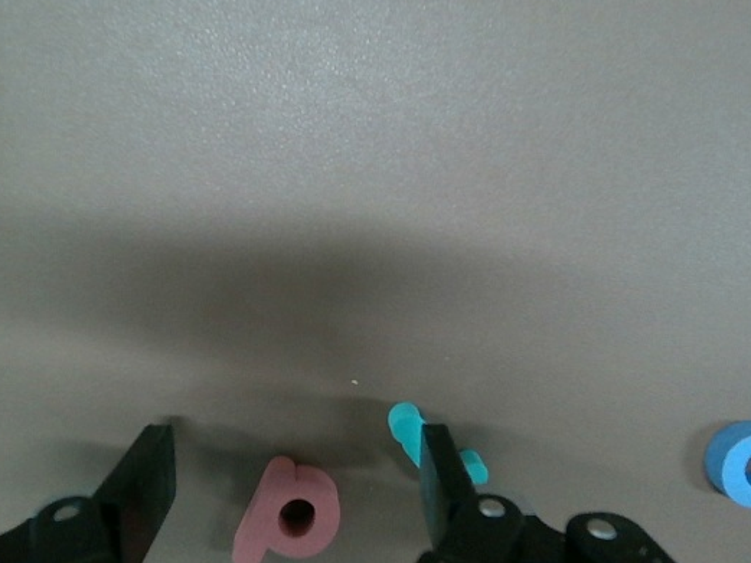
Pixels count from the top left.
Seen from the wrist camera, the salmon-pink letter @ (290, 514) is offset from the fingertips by 0.2 cm to the left.
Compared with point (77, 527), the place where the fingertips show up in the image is higher.
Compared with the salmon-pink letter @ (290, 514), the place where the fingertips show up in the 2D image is higher.
